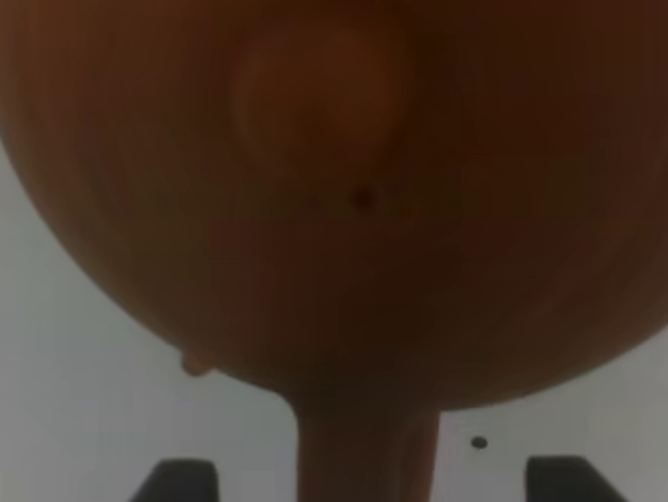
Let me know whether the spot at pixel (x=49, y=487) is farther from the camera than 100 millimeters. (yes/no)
yes

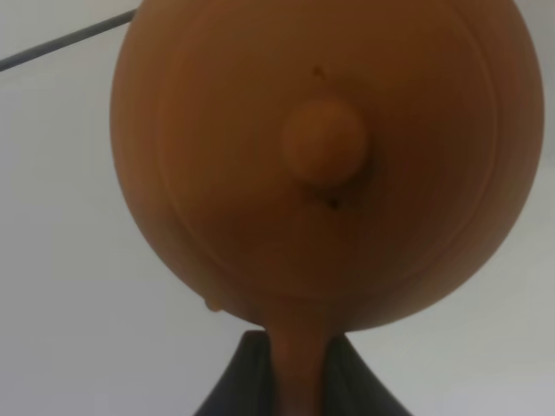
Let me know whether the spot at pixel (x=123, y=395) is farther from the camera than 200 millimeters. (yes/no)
yes

